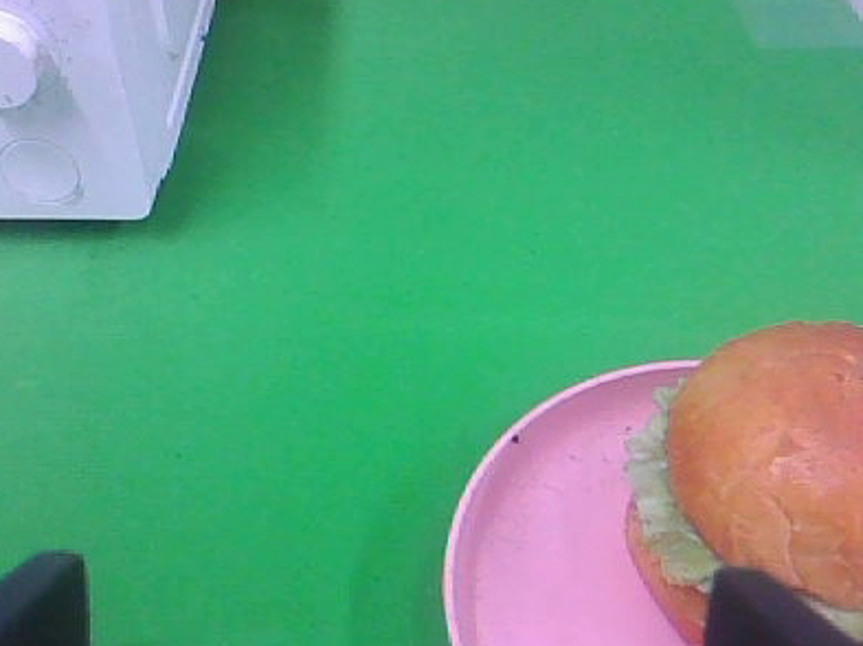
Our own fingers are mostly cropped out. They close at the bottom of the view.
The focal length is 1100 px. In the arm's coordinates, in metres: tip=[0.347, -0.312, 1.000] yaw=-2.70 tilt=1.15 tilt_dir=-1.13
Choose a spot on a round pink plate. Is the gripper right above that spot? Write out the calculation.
Round pink plate: pixel (552, 620)
Spot straight below the gripper: below the image
Error right in the image ≈ 0.057 m
Error up in the image ≈ 0.142 m
Image right, in the arm's axes = (cos(yaw), sin(yaw)) = (cos(-2.70), sin(-2.70)) = (-0.904, -0.427)
Image up, in the arm's axes = (-sin(yaw), cos(yaw)) = (0.427, -0.904)
Move = error right × image right + error up × image up = 0.057 × (-0.904, -0.427) + 0.142 × (0.427, -0.904) = (0.009, -0.153) m
Goal = tip + move = (0.347, -0.312) + (0.009, -0.153) = (0.356, -0.465) m
Distance to move = √(0.009² + (-0.153)²) = 0.153 m
Lined up (within 0.02 m)? 0.153 ≥ 0.02, so no
